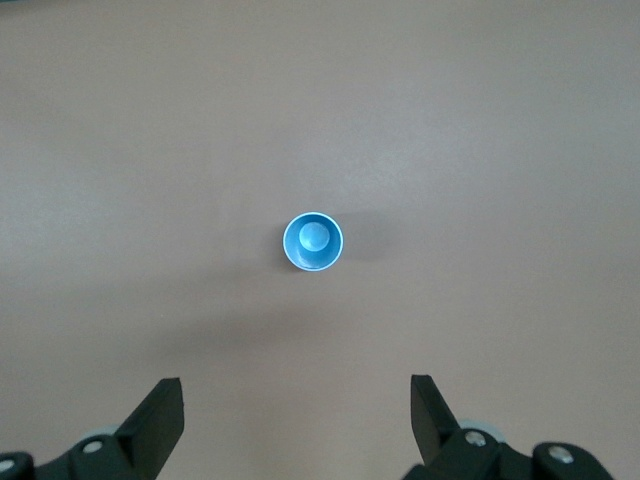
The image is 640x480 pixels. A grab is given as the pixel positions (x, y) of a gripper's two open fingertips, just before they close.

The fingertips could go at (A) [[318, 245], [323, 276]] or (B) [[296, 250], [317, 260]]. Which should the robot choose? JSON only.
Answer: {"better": "A", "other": "too_narrow"}

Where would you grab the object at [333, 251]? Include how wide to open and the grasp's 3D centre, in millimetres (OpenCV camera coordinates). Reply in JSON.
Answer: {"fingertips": [[323, 245], [345, 255]], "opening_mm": 37, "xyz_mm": [18, 14, 596]}

